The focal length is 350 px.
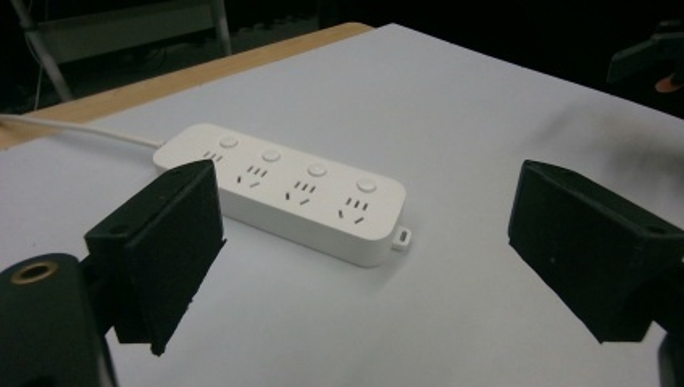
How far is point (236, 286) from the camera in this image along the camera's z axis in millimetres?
237

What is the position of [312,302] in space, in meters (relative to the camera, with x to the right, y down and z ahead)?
(-0.020, 0.072, 0.231)

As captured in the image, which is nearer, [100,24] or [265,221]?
[265,221]

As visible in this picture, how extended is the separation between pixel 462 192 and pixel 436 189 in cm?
2.3

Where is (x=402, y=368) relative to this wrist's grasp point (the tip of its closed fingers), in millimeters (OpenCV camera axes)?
(25, 100, 91)

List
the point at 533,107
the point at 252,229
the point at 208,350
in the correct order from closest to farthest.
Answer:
the point at 208,350 → the point at 252,229 → the point at 533,107

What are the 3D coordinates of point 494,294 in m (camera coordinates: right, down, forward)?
(0.106, 0.070, 0.243)

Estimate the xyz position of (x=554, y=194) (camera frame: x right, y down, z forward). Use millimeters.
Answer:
(51, 0, 83)

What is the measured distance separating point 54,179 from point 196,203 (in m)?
0.310

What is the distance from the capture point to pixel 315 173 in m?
0.278

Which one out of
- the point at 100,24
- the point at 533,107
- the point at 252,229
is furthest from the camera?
the point at 100,24

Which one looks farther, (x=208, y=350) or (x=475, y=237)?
(x=475, y=237)

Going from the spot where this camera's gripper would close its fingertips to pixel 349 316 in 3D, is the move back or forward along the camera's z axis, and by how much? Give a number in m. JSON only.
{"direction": "forward", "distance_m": 0.114}

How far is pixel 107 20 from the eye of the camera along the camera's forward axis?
4.497 feet

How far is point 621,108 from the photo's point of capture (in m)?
0.456

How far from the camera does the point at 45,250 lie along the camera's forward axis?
9.78 inches

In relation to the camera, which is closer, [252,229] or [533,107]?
[252,229]

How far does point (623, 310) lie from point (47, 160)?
0.417 m

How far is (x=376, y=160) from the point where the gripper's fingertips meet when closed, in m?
0.241

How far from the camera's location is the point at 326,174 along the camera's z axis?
0.921 ft

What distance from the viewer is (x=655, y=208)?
1.031ft

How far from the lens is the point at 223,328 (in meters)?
0.216

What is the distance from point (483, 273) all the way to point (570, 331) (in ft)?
0.204

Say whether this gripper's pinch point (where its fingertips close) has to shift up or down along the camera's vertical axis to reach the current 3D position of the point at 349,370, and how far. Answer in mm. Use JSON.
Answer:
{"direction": "down", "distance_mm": 100}

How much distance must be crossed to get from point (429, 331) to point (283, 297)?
0.097m

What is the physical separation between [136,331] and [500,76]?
56.1cm

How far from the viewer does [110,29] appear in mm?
1396
